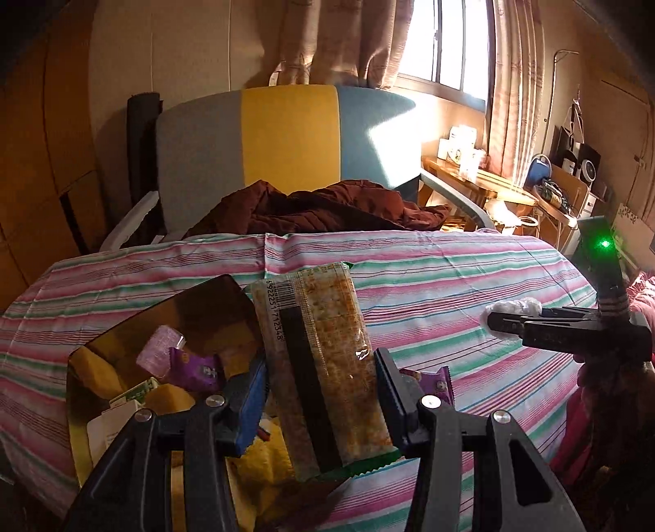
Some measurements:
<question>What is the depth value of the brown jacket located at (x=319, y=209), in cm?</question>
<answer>About 59.6cm from the camera.</answer>
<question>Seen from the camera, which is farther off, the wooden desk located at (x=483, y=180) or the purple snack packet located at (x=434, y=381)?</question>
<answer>Looks like the wooden desk.</answer>
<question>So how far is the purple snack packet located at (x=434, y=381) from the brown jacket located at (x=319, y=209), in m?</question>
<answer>Somewhere around 0.481m.</answer>
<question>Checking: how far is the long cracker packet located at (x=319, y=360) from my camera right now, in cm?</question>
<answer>Estimated at 10.3cm.</answer>
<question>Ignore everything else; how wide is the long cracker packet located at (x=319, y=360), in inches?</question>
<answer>1.8in</answer>
